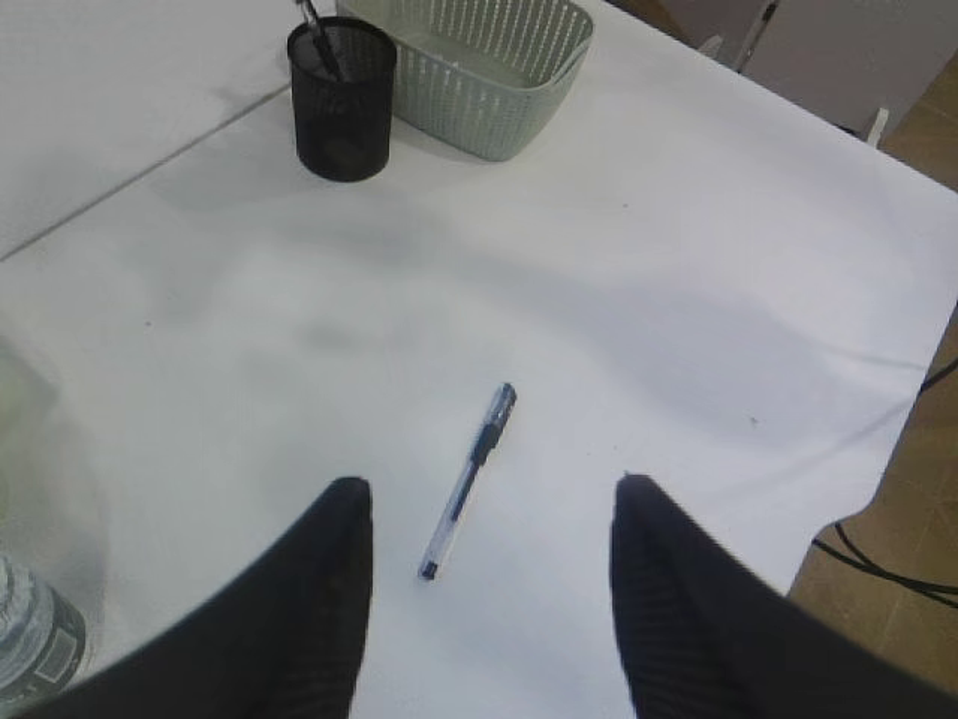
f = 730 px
What distance along the pointing axis separates the jaws from the bottle near (41, 629), in cm? Leave out the unit. Answer: 15.7
How far left/right must the TCP travel to sit in line with the bottle near (41, 629), in cm? Leave out the unit. Positive means left. Answer: 19.7
How far do the arm's fingertips sit from the pen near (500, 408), in cm? Leave out the unit. Answer: 40.6
